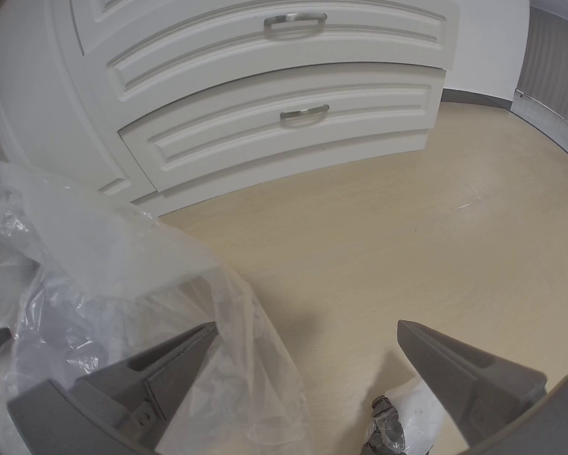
Q1. In three-dimensional space, how far apart are the spot at pixel (279, 331) and the spot at pixel (368, 235) in centimeters? Number only.
A1. 23.3

Q2. is the spot at pixel (329, 105) nearer to camera compared to the spot at pixel (329, 156)
Yes or no?
A2. yes

Q3. Could you estimate how far the spot at pixel (245, 278) is from the camera in centimeters? Number only.
A3. 33.6

Q4. What distance separates the spot at pixel (329, 105) from the spot at pixel (329, 156) in centimeters? Number only.
A4. 14.0

Q5. Which is more close to camera, the spot at pixel (441, 144) or the spot at pixel (368, 235)?
A5. spot at pixel (368, 235)

Q6. between the spot at pixel (279, 331) and the spot at pixel (375, 94) which is further from camera
A6. spot at pixel (375, 94)

Q7. Say how far the spot at pixel (441, 144) is from the spot at pixel (375, 94). Answer in centimeters. Number only.
A7. 39.3

